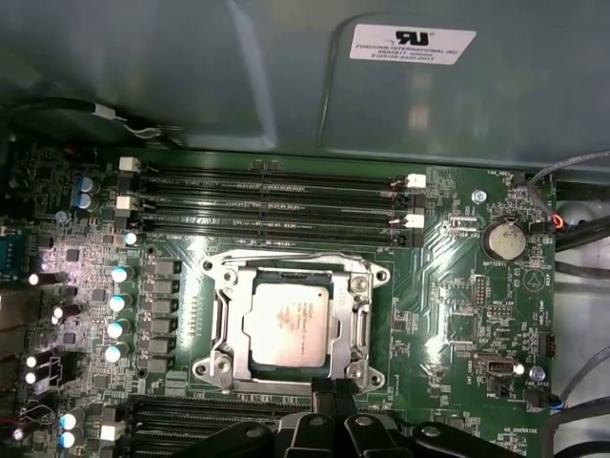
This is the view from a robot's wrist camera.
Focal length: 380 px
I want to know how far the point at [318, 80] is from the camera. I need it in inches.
4.8 inches
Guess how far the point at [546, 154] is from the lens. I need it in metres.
0.185 metres
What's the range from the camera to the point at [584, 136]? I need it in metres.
0.158 metres
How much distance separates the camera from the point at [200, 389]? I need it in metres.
0.201 metres
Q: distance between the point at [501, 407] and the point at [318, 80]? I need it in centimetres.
19.3 centimetres
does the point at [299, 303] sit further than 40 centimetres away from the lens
Nope
